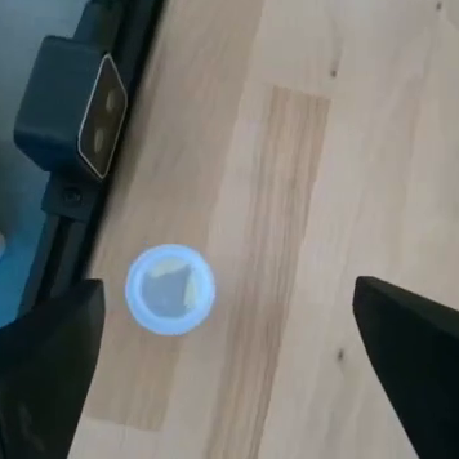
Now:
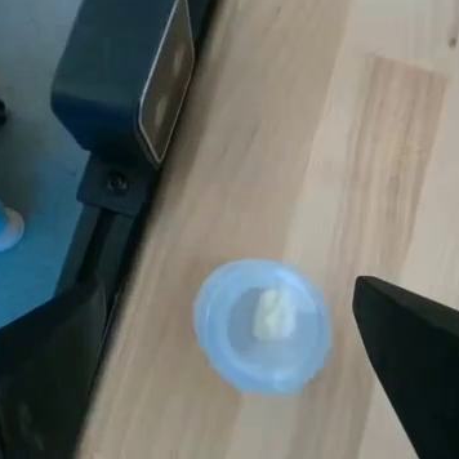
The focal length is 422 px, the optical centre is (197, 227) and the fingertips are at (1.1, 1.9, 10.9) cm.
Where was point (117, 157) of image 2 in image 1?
[70, 176]
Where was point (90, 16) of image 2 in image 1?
[41, 74]
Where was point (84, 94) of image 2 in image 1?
[37, 130]
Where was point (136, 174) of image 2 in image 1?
[86, 188]
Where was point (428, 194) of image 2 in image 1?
[318, 193]
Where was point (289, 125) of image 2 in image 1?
[208, 142]
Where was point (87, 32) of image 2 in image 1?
[38, 83]
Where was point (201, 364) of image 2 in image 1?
[144, 334]
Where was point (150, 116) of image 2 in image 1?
[89, 145]
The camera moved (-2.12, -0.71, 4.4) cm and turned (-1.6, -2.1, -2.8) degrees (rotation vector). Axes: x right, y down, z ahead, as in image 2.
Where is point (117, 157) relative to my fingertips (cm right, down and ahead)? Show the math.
Same point in image 1: (70, 176)
Lens distortion: small
With the camera's turn undone = (70, 176) rotated by (1.6, 2.1, 2.8) degrees = (89, 159)
Shift in x = 89 - 117 = -28 px
Pixels from centre = 89 - 197 = -108 px
Depth = (focal length · move right - pixels from centre · move ahead) / shift = (422 · (-2.12) - (-108) · 4.4) / (-28) = (-894.64 - (-475.2)) / (-28) = -419.44 / (-28) = 15.0 cm
Right of the camera = (x - centre x) · depth / focal length = (117 - 197) · 15.0 / 422 = -2.8 cm
Down from the camera = (y - centre y) · depth / focal length = (157 - 227) · 15.0 / 422 = -2.5 cm
From the fingertips = (right, down, depth) - fingertips = (-2.8, -2.5, 15.0) - (1.1, 1.9, 10.9) = (-3.9, -4.4, 4.1) cm
Between the fingers? no
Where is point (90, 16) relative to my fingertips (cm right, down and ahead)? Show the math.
Same point in image 1: (41, 74)
Lens distortion: small
With the camera's turn undone = (41, 74) rotated by (1.6, 2.1, 2.8) degrees = (65, 55)
Shift in y = 55 - 16 = 39 px
Pixels from centre = 55 - 227 = -172 px
Depth = (focal length · move down - pixels from centre · move ahead) / shift = (422 · (-0.71) - (-172) · 4.4) / 39 = (-299.62 - (-756.8)) / 39 = 457.18 / 39 = 11.7 cm
Right of the camera = (x - centre x) · depth / focal length = (90 - 197) · 11.7 / 422 = -3.0 cm
Down from the camera = (y - centre y) · depth / focal length = (16 - 227) · 11.7 / 422 = -5.8 cm
From the fingertips = (right, down, depth) - fingertips = (-3.0, -5.8, 11.7) - (1.1, 1.9, 10.9) = (-4.1, -7.7, 0.8) cm
Between the fingers? no
